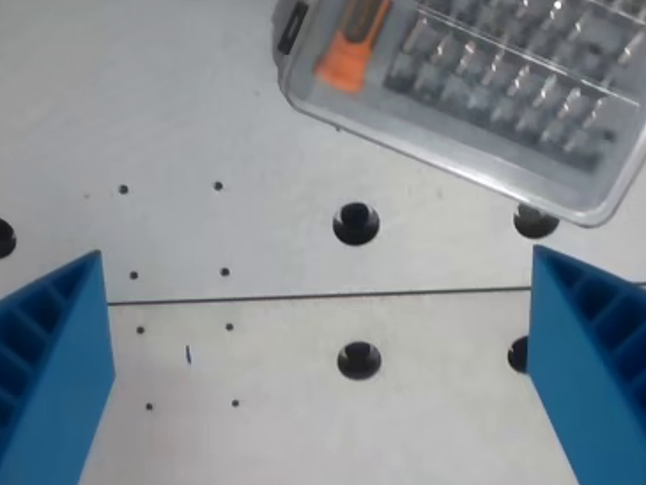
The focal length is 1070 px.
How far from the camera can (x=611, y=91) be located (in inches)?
14.79

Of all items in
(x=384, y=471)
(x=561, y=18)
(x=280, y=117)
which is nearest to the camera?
(x=561, y=18)

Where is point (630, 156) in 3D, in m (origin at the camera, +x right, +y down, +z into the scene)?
(0.110, -0.031, 0.386)

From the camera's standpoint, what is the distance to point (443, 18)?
0.365m

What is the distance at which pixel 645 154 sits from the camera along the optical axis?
0.387 meters

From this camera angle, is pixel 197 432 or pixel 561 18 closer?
pixel 561 18

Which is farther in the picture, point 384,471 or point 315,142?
point 384,471

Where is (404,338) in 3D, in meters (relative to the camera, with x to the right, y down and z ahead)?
(0.033, 0.039, 0.432)

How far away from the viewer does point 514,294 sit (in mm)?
425

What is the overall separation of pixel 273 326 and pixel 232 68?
0.348ft

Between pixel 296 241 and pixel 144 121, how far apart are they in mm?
74

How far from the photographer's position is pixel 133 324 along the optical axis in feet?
1.404

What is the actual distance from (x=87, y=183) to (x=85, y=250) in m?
0.028

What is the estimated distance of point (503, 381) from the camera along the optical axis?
44.0cm

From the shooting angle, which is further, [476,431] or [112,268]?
[476,431]

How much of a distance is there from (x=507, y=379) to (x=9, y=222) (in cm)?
20.8

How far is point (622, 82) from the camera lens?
37.5 cm

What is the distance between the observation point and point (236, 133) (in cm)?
39.8

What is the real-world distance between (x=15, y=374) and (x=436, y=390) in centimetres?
32.9

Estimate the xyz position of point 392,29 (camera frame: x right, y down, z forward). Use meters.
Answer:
(0.023, -0.073, 0.365)

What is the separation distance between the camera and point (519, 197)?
1.288 ft

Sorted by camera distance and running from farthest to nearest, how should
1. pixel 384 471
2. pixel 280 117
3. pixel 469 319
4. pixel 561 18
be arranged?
pixel 384 471 → pixel 469 319 → pixel 280 117 → pixel 561 18

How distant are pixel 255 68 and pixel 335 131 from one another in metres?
0.038
